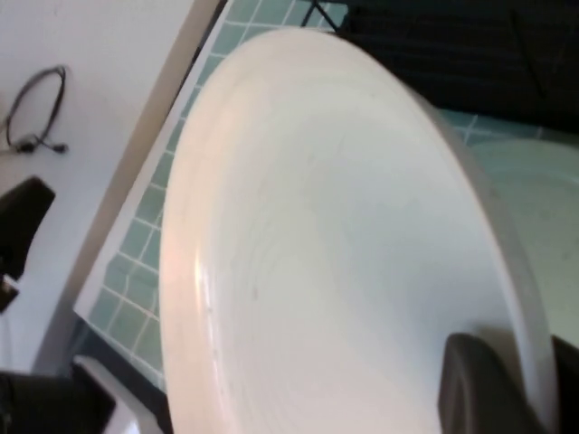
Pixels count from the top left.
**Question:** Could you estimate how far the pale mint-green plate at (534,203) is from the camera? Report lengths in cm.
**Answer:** 35.5

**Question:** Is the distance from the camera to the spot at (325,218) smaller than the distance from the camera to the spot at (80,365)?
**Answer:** Yes.

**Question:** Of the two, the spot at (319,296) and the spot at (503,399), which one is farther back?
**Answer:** spot at (319,296)

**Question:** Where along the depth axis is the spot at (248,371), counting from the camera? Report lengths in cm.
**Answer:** 22.6

